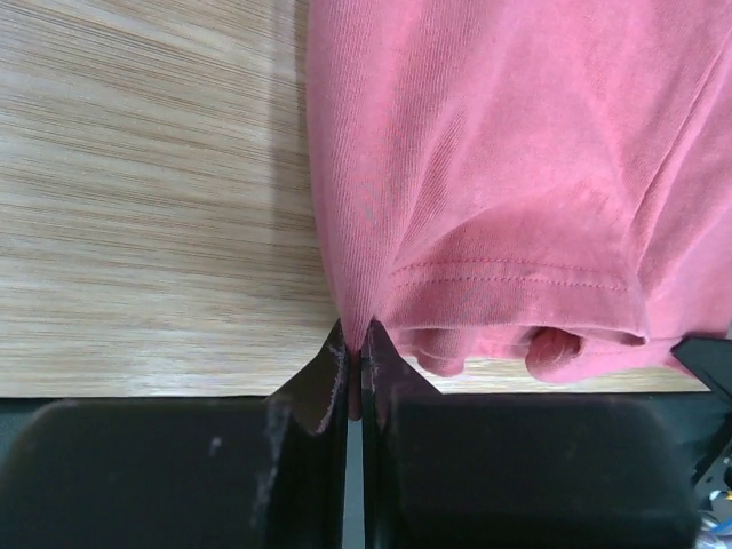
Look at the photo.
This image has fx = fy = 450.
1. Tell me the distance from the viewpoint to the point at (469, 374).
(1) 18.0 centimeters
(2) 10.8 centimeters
(1)
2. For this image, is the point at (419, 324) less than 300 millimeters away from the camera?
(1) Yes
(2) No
(1)
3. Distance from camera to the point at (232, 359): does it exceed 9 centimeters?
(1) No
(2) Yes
(2)
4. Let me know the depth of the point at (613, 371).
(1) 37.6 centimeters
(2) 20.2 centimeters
(2)
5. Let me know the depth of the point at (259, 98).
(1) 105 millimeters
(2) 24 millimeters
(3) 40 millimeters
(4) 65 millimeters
(1)
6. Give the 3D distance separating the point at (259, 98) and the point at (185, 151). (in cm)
2.1 centimeters
